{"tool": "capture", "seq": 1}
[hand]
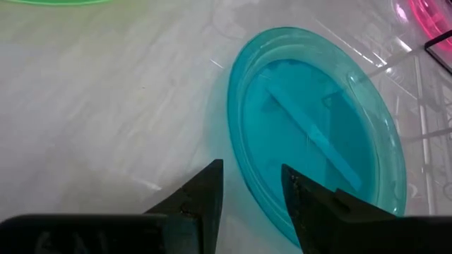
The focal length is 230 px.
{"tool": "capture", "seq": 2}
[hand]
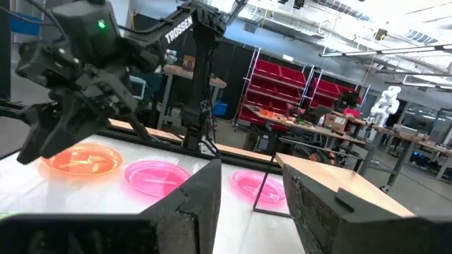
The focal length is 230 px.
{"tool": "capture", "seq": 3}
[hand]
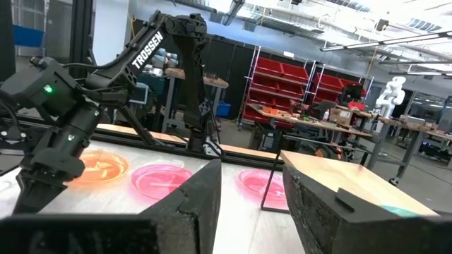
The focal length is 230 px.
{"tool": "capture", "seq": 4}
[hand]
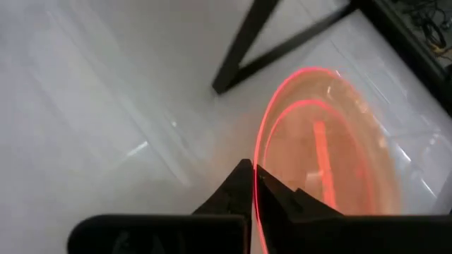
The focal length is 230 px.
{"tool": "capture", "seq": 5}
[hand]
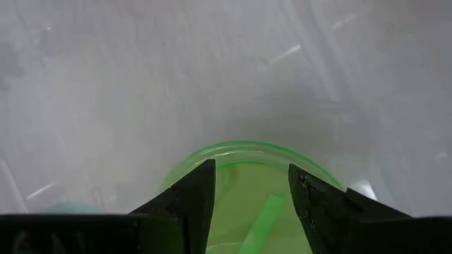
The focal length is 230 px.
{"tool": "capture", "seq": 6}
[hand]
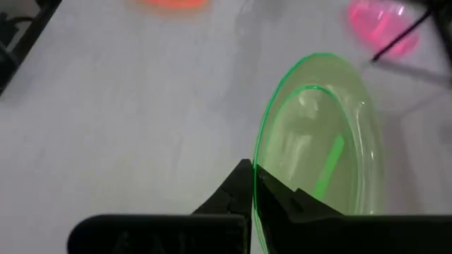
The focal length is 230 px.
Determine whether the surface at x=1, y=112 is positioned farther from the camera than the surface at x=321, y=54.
No
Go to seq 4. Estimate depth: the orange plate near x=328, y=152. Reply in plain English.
The orange plate near x=328, y=152 appears at a camera distance of 7 in.
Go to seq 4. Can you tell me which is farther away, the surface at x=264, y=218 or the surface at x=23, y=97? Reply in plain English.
Of the surface at x=264, y=218 and the surface at x=23, y=97, the one farther from the camera is the surface at x=23, y=97.
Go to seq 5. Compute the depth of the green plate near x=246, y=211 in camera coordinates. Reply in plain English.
The green plate near x=246, y=211 is at a depth of 6 in.
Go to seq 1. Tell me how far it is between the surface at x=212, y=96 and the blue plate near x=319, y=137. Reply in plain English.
Measured in 3D, the distance from the surface at x=212, y=96 to the blue plate near x=319, y=137 is 3 in.
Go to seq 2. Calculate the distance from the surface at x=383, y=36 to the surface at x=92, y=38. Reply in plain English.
Measured in 3D, the distance from the surface at x=383, y=36 to the surface at x=92, y=38 is 203 in.
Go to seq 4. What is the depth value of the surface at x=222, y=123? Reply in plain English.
The surface at x=222, y=123 is at a depth of 6 in.
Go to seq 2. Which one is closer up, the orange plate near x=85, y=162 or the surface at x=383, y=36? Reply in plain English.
Comparing the orange plate near x=85, y=162 with the surface at x=383, y=36, the nearer to the camera is the orange plate near x=85, y=162.
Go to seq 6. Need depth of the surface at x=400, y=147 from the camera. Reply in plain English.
From where the picture was taken, the surface at x=400, y=147 is about 13 in away.
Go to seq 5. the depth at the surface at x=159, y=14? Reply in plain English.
Looking through the camera, the surface at x=159, y=14 is about 7 in away.
